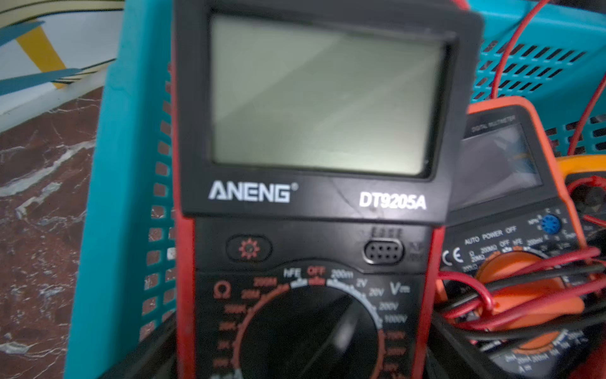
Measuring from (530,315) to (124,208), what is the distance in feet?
0.61

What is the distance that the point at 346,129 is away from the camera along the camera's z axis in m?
0.06

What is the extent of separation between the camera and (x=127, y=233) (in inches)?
3.61

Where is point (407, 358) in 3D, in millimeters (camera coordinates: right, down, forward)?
(35, 53, 71)

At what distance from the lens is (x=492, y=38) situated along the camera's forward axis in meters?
0.14

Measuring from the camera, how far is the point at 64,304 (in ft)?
0.57

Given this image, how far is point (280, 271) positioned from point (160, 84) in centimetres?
10.9

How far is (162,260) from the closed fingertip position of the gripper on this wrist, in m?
0.07

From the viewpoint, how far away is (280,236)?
0.06 m

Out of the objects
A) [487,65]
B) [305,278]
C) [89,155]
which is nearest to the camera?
[305,278]

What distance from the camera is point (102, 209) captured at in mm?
90

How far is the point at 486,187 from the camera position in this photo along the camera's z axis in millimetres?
108

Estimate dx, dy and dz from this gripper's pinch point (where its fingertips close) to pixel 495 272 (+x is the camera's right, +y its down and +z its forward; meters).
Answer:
(0.093, -0.013, 0.007)

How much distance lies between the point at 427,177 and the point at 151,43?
135mm

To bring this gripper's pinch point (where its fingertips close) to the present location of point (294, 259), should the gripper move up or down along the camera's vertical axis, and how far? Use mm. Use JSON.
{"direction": "up", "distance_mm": 31}

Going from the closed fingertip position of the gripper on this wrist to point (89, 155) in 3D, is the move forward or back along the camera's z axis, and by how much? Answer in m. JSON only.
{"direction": "forward", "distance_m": 0.095}

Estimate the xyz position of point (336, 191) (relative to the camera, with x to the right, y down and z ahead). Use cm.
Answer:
(1.0, 0.1, 6.0)

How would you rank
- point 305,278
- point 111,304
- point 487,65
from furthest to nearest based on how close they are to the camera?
point 487,65
point 111,304
point 305,278

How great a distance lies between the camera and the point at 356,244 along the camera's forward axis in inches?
2.50

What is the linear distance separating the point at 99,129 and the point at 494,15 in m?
0.23

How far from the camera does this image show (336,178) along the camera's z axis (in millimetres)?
60

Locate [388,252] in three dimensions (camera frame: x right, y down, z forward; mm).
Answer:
(26, 18, 65)

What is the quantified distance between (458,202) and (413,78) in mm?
77

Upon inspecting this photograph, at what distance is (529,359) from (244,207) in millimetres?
147

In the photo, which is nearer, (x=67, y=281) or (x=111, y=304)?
(x=111, y=304)

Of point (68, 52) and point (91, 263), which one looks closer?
point (91, 263)

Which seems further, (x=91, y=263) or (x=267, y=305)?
(x=91, y=263)
